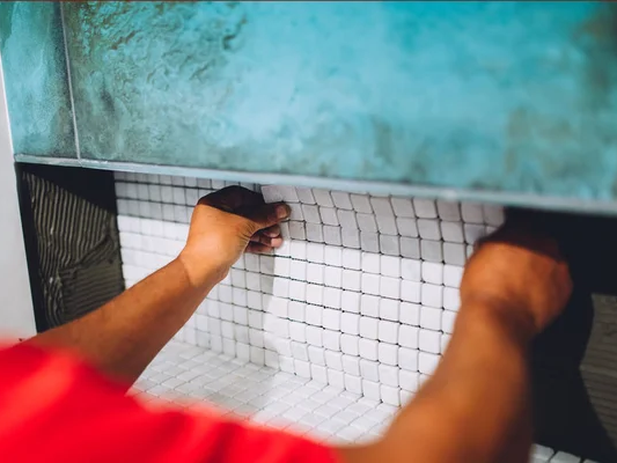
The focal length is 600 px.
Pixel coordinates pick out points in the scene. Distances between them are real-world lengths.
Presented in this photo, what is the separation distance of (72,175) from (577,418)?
97cm

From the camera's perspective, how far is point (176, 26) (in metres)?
0.79

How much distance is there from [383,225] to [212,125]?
1.00 ft

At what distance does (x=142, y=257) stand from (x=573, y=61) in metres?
0.95

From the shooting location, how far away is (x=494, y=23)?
0.57 metres

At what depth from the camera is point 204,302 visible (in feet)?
3.92

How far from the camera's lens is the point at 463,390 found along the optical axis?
21.6 inches

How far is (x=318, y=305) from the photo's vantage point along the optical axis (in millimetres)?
1030

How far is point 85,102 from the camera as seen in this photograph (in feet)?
3.02

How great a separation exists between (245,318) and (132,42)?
539 mm

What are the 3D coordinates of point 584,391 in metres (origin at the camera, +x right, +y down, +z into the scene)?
(0.37, 0.21, 0.81)

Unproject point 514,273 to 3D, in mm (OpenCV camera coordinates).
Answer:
(231, 47, 680)

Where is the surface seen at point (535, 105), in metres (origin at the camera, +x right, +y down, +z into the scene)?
(0.21, -0.12, 0.57)

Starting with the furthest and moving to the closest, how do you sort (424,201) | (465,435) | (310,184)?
(424,201), (310,184), (465,435)

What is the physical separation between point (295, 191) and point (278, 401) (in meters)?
0.35

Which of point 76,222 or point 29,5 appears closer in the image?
point 29,5

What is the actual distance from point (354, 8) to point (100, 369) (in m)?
0.54

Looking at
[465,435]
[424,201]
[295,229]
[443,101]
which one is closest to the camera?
[465,435]

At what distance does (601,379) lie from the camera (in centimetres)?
80

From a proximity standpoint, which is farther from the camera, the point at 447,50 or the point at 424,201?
the point at 424,201

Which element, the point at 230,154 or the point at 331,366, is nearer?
the point at 230,154

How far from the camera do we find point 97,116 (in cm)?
91

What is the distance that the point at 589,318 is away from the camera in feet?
2.60
